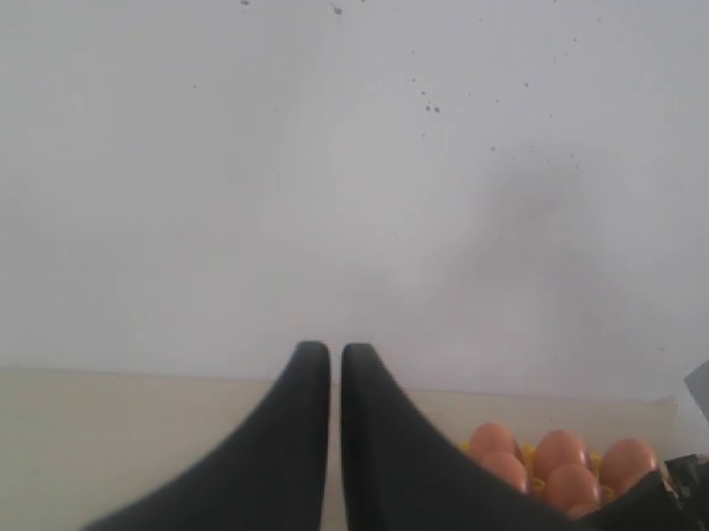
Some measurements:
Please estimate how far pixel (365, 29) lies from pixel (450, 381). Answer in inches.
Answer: about 16.0 in
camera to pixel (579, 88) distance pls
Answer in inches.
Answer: about 23.8 in
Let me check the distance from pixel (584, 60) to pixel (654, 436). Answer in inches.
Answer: about 15.8 in
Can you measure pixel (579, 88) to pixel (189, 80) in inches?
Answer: about 15.4 in
